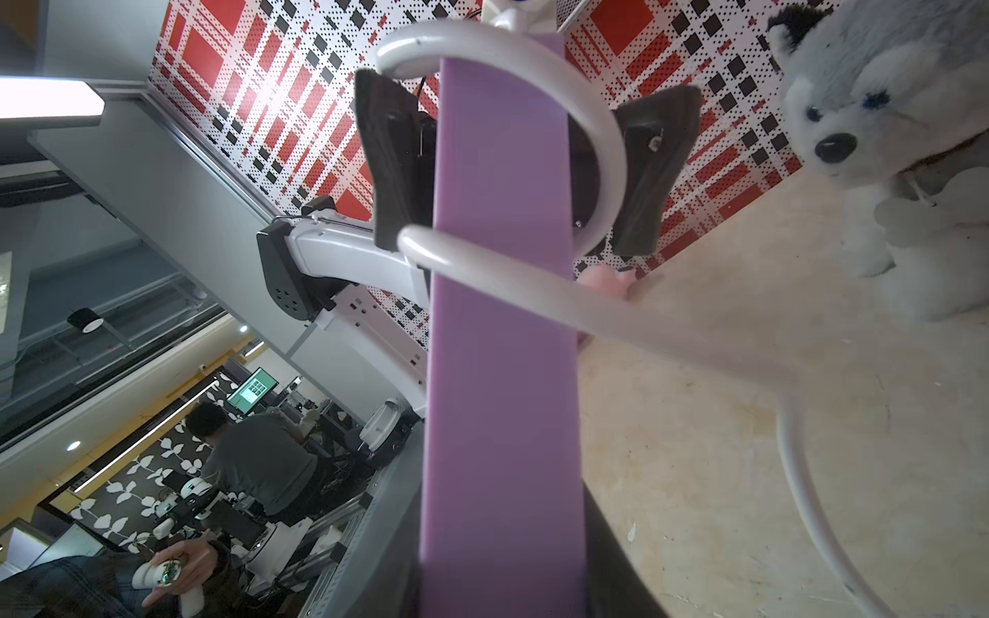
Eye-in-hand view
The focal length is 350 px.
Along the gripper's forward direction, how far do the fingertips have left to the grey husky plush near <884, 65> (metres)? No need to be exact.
0.18
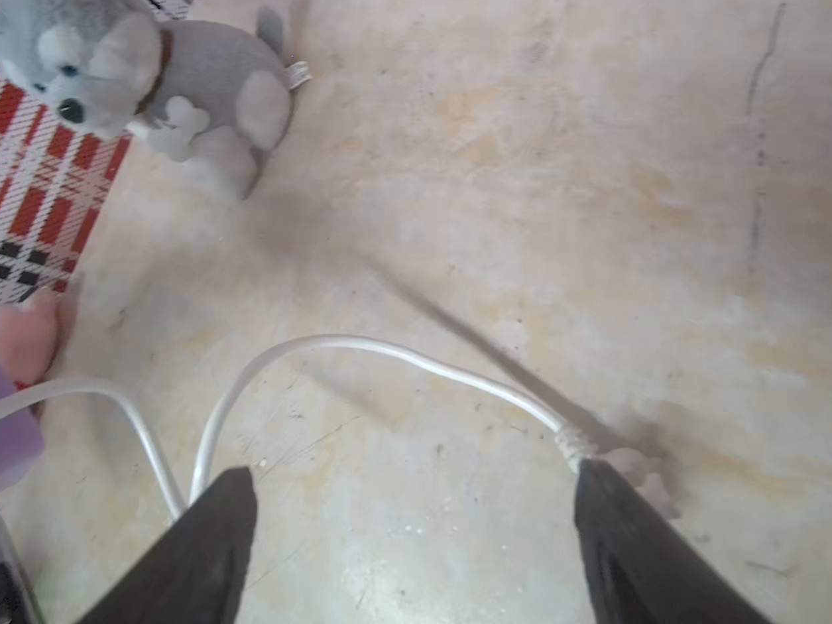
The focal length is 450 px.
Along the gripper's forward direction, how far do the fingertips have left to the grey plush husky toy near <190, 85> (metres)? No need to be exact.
0.34
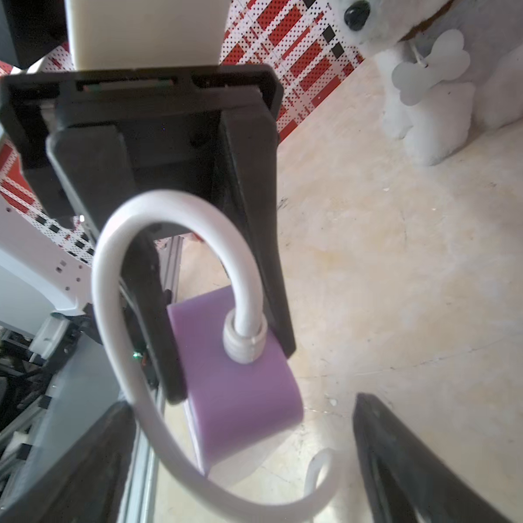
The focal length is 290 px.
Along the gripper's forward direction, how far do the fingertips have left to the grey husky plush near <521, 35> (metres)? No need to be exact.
0.22
